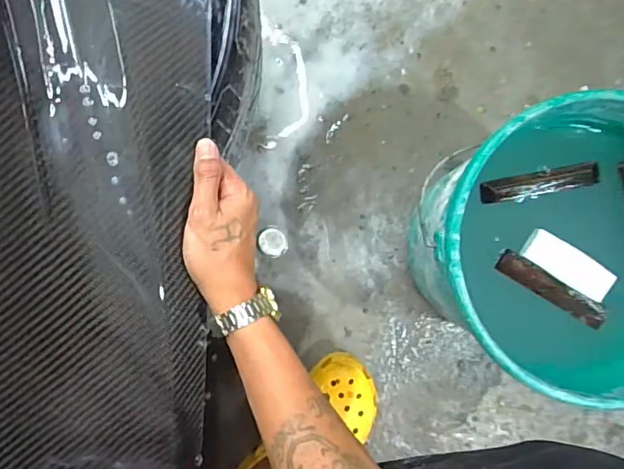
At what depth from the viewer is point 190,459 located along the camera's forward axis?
1.372ft

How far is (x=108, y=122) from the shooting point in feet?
1.24

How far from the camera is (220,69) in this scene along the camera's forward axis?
1.431 feet

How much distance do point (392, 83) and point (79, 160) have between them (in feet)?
1.50

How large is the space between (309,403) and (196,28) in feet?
1.03

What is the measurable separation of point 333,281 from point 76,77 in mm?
421

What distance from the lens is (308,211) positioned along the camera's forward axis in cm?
68.0

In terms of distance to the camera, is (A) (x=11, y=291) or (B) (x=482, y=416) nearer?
(A) (x=11, y=291)

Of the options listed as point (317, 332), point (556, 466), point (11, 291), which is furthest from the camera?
point (317, 332)

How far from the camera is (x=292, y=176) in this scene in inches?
26.75

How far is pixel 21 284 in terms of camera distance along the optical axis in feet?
1.22

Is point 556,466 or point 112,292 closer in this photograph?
point 556,466

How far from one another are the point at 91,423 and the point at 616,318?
508 mm

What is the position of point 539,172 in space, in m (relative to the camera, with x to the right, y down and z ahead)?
(0.230, -0.063, 0.509)

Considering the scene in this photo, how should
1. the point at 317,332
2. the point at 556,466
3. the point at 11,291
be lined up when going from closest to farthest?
the point at 556,466
the point at 11,291
the point at 317,332

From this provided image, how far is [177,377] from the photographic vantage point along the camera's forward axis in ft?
1.32

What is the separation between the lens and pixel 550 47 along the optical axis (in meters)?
0.71

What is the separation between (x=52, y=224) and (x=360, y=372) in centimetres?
42.2

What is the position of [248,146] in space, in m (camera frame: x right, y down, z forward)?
(-0.088, -0.122, 0.681)

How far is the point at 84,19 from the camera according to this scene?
0.37 meters

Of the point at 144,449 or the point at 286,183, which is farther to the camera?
the point at 286,183

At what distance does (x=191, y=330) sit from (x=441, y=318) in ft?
1.29

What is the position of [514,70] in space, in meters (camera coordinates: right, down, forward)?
(0.282, -0.230, 0.700)
